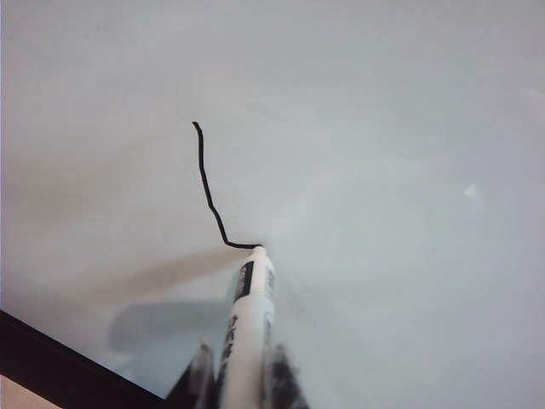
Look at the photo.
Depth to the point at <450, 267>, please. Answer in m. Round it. About 0.16m.
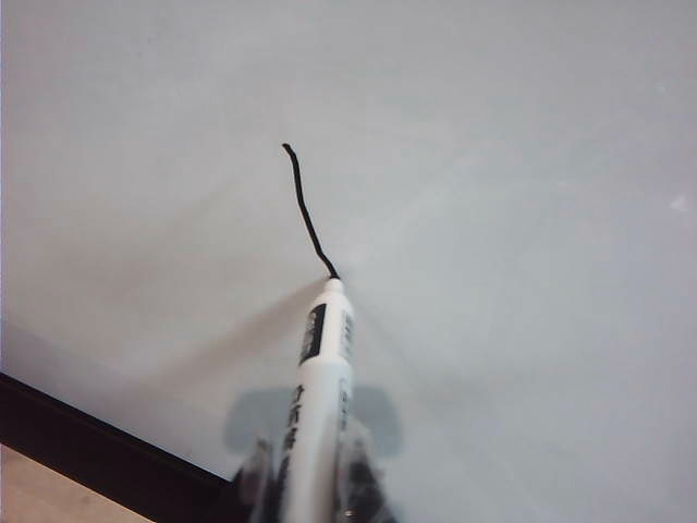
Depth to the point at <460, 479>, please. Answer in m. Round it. About 0.22m.
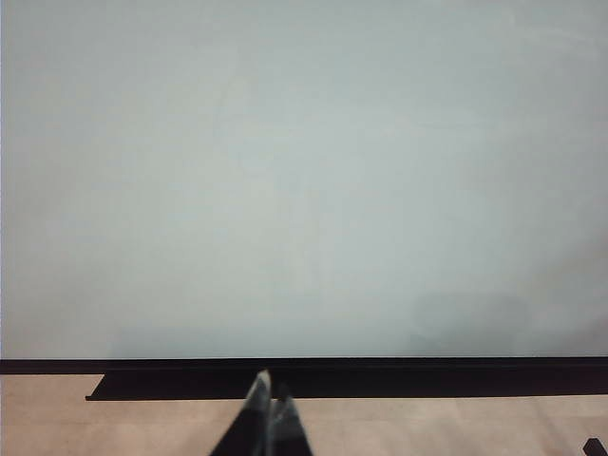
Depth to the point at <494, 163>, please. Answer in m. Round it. About 0.49m.
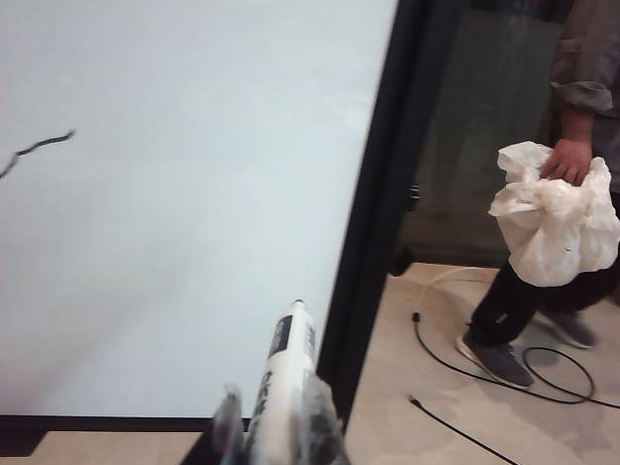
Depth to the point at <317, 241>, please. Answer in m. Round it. About 0.33m.
